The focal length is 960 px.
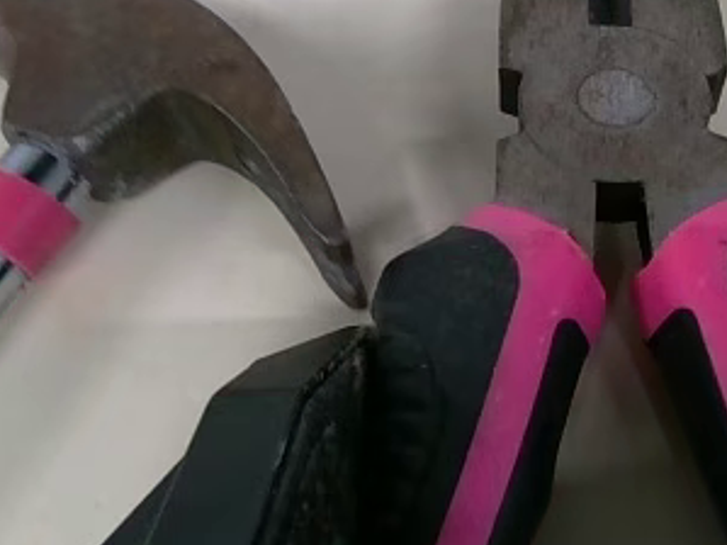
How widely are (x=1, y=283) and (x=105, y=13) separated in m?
0.03

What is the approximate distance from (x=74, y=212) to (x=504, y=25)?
0.05 meters

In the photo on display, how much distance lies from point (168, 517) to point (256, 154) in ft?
0.18

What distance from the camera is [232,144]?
0.379 ft

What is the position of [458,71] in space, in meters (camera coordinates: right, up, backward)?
(0.013, 0.027, -0.128)

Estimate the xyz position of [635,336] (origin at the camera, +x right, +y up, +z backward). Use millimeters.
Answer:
(32, -8, -112)

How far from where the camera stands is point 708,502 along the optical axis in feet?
0.32

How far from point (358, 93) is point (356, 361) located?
55mm

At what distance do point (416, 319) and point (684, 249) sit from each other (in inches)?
1.01

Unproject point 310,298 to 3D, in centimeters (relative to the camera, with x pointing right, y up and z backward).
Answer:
(-0.6, -0.3, -11.4)

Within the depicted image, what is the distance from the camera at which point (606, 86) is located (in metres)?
0.10

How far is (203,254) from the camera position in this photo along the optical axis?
4.67 inches

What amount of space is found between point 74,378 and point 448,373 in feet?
0.16

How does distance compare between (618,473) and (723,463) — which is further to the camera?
(618,473)

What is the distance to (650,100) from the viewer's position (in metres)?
0.10

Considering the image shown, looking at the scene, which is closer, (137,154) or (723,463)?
(723,463)

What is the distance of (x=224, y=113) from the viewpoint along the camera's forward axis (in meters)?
0.11

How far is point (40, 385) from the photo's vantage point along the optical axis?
11.4cm

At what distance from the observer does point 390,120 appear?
125 mm

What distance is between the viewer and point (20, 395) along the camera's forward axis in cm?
11.3
